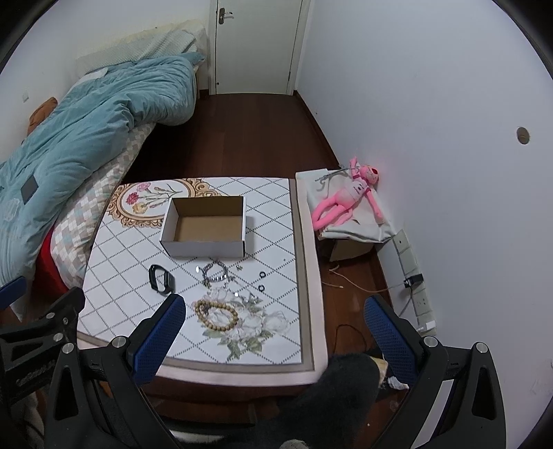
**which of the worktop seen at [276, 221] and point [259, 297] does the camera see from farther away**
The worktop seen at [276, 221]

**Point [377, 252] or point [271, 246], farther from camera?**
Point [377, 252]

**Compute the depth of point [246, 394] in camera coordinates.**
31.6 centimeters

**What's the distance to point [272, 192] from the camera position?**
58.4 centimeters

